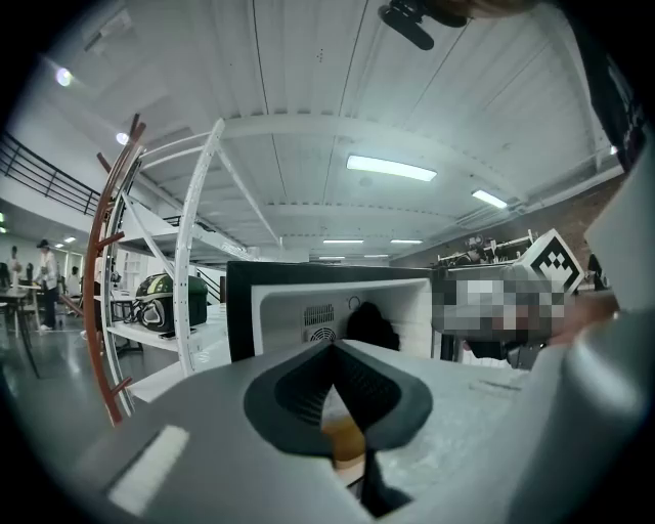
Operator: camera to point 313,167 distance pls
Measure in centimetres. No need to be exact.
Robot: 202 centimetres.
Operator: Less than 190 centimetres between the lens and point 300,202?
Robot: Nope.
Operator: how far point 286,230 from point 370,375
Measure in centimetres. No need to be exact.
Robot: 457 centimetres.
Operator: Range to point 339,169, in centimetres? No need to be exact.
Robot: 208 centimetres.
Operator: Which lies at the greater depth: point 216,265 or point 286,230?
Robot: Point 286,230.
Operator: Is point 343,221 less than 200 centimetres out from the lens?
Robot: Nope.
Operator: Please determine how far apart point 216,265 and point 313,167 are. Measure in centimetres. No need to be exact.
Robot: 181 centimetres.
